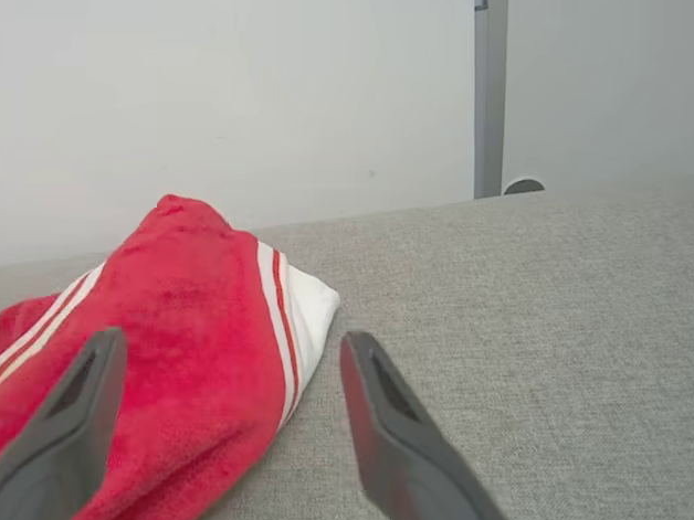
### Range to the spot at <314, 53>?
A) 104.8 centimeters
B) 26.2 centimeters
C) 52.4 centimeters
C)

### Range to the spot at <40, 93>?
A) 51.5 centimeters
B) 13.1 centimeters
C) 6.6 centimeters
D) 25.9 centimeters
A)

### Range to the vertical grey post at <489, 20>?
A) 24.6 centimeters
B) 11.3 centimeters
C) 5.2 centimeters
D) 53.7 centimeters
D)

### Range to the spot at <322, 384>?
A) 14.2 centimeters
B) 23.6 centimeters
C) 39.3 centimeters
B)

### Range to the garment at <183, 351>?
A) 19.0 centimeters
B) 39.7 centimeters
A)

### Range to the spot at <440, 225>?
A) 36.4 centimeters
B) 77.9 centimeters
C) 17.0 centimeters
A)

